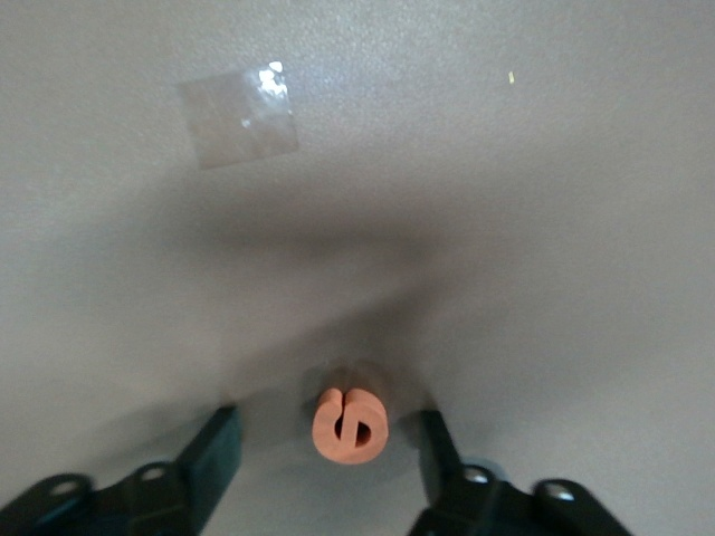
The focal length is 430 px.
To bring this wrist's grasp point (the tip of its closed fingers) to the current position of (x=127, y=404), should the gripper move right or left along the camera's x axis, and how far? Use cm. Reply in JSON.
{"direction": "left", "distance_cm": 7.0}

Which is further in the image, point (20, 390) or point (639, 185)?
point (20, 390)

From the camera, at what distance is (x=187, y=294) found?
0.138m

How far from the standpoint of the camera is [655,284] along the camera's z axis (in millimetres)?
137

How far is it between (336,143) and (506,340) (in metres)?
0.083

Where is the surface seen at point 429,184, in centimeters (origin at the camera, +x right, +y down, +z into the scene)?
(2.0, -2.5, 12.8)

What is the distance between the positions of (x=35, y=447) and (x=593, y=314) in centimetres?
20.0

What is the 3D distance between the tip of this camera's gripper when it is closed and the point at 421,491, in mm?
41

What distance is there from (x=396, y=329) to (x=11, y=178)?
0.411 ft

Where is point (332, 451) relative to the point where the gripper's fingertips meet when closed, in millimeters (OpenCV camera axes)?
(1, 1, -19)

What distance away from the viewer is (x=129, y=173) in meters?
0.127

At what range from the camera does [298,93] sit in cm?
12.1

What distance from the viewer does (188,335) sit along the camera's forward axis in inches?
5.59

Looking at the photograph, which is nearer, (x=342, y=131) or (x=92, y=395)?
(x=342, y=131)

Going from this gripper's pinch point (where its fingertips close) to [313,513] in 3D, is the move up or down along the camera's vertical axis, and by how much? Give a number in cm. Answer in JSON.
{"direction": "down", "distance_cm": 3.3}

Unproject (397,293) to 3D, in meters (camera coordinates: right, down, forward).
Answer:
(0.012, 0.007, 0.138)

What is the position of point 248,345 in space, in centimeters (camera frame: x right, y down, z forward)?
(-3.7, 2.5, 14.3)

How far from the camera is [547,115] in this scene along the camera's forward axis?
0.122m

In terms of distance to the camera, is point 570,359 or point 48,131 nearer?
point 48,131

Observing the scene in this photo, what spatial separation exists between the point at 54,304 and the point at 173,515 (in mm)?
88

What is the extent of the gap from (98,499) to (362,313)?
0.085 meters

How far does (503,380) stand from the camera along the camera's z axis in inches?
5.77

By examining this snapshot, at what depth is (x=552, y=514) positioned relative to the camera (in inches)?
3.75

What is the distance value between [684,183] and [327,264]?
4.31 inches

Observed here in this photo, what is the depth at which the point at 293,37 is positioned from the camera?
0.116 metres
